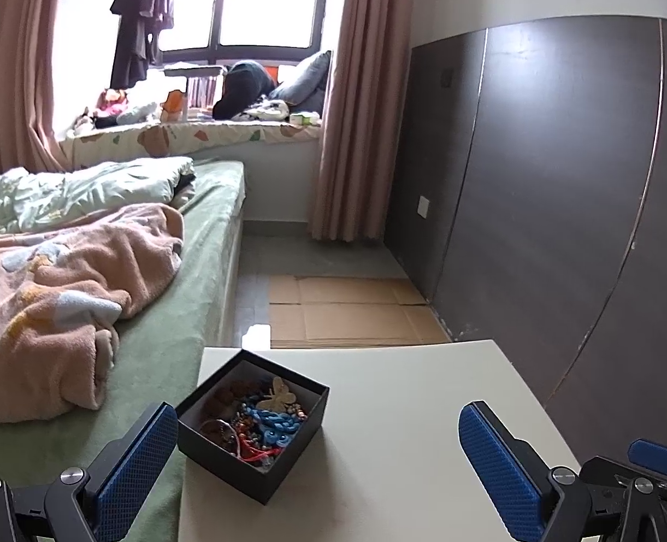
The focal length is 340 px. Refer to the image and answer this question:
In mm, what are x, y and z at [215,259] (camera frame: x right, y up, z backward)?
(-248, 28, -679)

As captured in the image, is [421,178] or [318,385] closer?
[318,385]

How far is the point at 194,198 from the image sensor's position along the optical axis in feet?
3.190

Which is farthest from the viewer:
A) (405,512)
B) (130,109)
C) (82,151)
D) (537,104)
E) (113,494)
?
(130,109)

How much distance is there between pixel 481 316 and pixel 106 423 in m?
1.089

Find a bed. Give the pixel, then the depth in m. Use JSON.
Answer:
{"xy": [182, 317], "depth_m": 0.466}

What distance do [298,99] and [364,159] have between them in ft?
1.866

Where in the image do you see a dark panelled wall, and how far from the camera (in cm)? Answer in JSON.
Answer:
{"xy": [587, 198], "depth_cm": 62.9}

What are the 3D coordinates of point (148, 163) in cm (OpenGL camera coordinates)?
(-58.8, 36.2, -93.0)

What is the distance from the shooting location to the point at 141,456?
0.072 meters

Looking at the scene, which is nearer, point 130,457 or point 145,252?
point 130,457

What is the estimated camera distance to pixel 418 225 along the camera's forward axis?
5.116 feet

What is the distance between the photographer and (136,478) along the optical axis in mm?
67

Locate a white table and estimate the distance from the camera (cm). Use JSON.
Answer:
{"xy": [401, 477], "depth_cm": 28.0}

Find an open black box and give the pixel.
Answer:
[259, 463]

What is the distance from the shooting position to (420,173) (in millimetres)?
1540

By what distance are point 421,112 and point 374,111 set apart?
9.47 inches

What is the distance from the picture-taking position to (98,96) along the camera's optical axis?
179.9 cm

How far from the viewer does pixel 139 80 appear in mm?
1722

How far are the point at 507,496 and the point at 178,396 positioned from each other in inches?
14.17

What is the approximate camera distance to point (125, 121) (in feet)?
5.829
